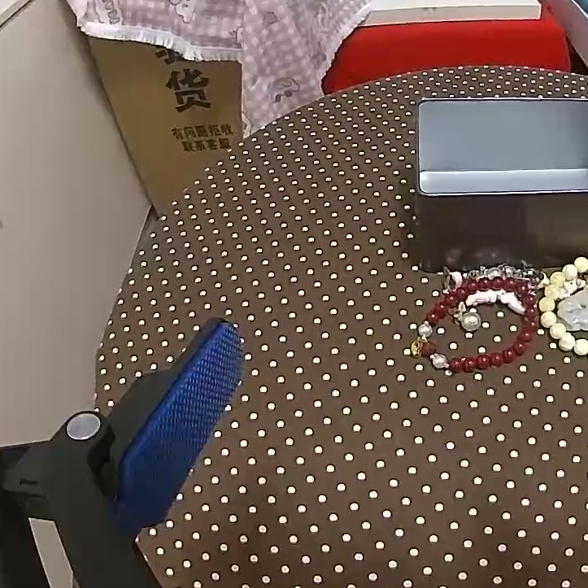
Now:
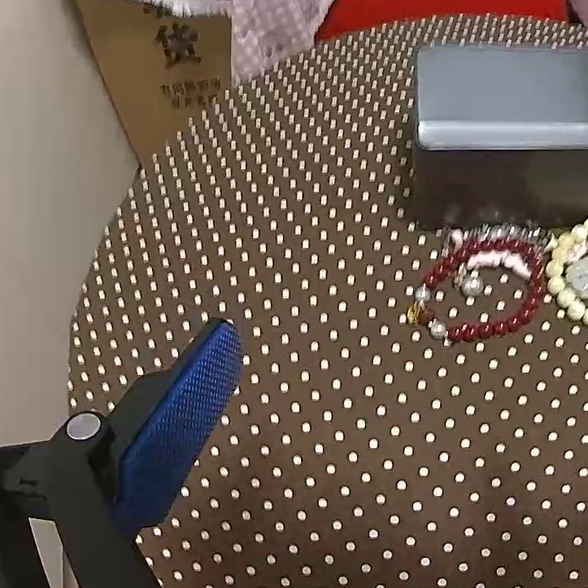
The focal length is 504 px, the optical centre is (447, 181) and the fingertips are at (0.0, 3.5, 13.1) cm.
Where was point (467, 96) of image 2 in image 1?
[465, 145]
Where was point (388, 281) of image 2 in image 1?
[393, 318]
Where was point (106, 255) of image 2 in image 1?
[130, 294]
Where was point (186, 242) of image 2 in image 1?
[205, 282]
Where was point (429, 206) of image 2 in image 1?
[431, 249]
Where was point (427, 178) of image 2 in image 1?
[429, 222]
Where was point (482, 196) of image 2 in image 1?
[481, 238]
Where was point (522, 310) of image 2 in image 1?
[517, 342]
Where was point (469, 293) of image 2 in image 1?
[468, 328]
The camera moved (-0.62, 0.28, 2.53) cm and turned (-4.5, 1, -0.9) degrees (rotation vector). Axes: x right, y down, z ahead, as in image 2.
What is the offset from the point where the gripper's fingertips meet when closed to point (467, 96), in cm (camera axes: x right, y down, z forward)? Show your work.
In image 1: (465, 145)
Lens distortion: small
With the camera's turn undone = (465, 145) rotated by (4.5, -1, 0.9) degrees = (457, 105)
Shift in x = 457 - 467 = -10 px
Pixels from centre = 457 - 447 = 10 px
Depth = (focal length * move right - pixels from centre * move ahead) / shift = (504 * (-0.62) - 10 * 2.53) / (-10) = (-312.48 - 25.3) / (-10) = -337.78 / (-10) = 33.8 cm
Right of the camera = (x - centre x) * depth / focal length = (467 - 447) * 33.8 / 504 = 1.3 cm
Down from the camera = (y - centre y) * depth / focal length = (96 - 181) * 33.8 / 504 = -5.7 cm
From the fingertips = (right, down, depth) - fingertips = (1.3, -5.7, 33.8) - (0.0, 3.5, 13.1) = (1.3, -9.2, 20.7) cm
Between the fingers? no
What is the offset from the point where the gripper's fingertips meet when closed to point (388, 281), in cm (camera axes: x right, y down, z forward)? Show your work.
In image 1: (393, 318)
Lens distortion: small
With the camera's turn undone = (393, 318) rotated by (4.5, -1, 0.9) degrees = (383, 276)
Shift in x = 383 - 388 = -5 px, too small to triangulate
Depth by eye ≈ 27.2 cm
Right of the camera ≈ -3.3 cm
Down from the camera ≈ 5.5 cm
From the fingertips = (right, down, depth) - fingertips = (-3.3, 5.5, 27.2) - (0.0, 3.5, 13.1) = (-3.3, 2.0, 14.1) cm
Between the fingers? no
